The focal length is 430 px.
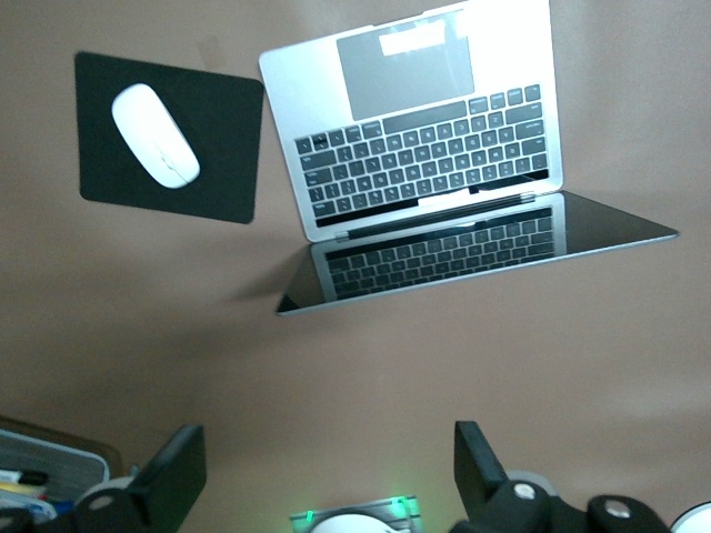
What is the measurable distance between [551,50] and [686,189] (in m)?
0.227

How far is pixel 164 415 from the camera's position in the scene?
60.3 cm

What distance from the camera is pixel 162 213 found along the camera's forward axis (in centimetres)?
51.4

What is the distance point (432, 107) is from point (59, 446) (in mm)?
650

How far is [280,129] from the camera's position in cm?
47.4

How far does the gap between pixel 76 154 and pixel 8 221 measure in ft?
0.419

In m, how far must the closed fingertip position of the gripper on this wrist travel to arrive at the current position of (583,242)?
0.257

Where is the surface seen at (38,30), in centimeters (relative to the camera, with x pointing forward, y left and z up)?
(45.5, 34.1, 25.6)

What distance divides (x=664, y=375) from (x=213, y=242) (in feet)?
2.003

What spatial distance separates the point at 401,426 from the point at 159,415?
1.120 ft

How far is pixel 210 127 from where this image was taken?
0.481 meters

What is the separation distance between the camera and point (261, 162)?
1.618 feet

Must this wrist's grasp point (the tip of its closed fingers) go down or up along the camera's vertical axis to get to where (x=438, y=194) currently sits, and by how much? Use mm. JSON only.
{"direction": "up", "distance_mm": 150}

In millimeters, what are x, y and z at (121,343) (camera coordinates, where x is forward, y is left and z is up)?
(569, 316, -96)

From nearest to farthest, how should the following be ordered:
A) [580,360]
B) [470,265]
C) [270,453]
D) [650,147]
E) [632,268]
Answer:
[470,265] < [650,147] < [632,268] < [580,360] < [270,453]

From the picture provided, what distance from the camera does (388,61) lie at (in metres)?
0.452

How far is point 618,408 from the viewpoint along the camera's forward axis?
0.584m

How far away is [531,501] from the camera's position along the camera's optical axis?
0.101 m

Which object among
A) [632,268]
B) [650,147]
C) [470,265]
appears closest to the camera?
[470,265]

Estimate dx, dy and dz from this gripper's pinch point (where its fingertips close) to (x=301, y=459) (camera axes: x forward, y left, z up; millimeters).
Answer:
(458, 73, -210)

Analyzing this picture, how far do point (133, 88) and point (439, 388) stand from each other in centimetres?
51.3

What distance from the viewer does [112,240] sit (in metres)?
0.525

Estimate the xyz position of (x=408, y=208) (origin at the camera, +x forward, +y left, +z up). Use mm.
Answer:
(500, -57, 73)

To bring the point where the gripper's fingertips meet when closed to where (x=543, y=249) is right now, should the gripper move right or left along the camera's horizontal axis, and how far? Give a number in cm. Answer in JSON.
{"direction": "right", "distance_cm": 15.4}

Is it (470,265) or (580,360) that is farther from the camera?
(580,360)

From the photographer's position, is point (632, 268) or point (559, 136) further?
point (632, 268)

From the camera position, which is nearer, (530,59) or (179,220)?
(530,59)
